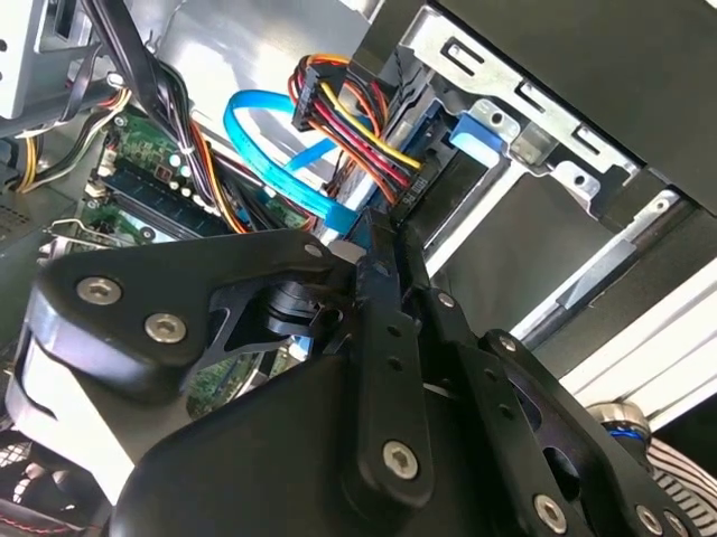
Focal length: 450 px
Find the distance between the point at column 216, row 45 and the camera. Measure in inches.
Roughly 11.2 inches from the viewpoint.
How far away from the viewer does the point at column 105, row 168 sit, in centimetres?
I'd estimate 29.2 centimetres.
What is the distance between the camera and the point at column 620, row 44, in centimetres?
About 11.3 centimetres from the camera.
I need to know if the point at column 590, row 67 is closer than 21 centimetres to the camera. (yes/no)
Yes.
